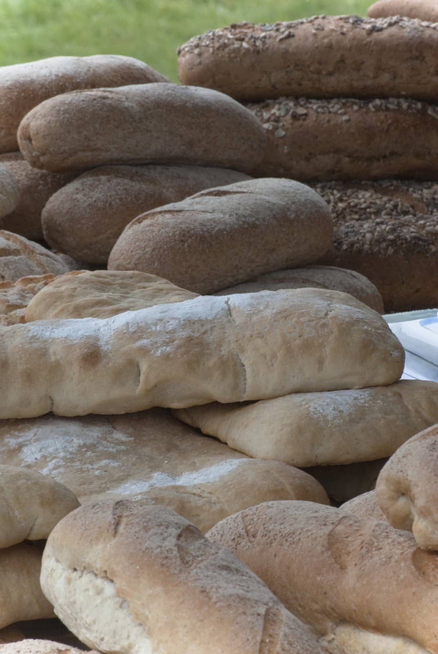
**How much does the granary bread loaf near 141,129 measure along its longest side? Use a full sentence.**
Judging from the image, the granary bread loaf near 141,129 is about 0.29 m long.

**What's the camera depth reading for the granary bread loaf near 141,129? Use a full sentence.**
Relative to the camera, the granary bread loaf near 141,129 sits at a depth of 1.38 m.

